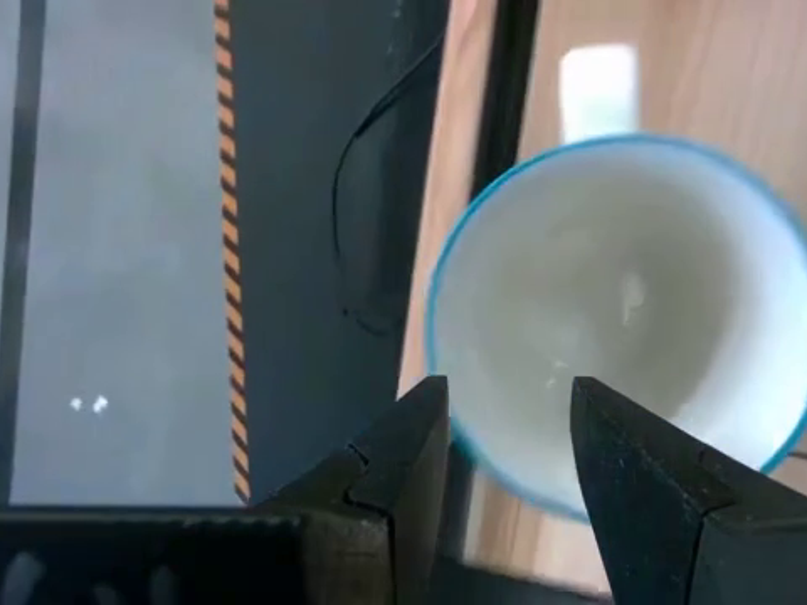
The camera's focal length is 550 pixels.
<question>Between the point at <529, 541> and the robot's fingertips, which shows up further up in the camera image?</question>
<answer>the robot's fingertips</answer>
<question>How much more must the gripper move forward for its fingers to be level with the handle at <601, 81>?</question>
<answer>3.7 cm</answer>
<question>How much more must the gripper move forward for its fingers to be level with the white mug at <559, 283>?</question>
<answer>2.8 cm</answer>
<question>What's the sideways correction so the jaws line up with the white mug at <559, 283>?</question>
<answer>1.2 cm right</answer>
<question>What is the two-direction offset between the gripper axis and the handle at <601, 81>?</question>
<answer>2.0 cm right and 6.2 cm up</answer>
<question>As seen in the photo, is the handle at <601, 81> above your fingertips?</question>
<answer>yes</answer>
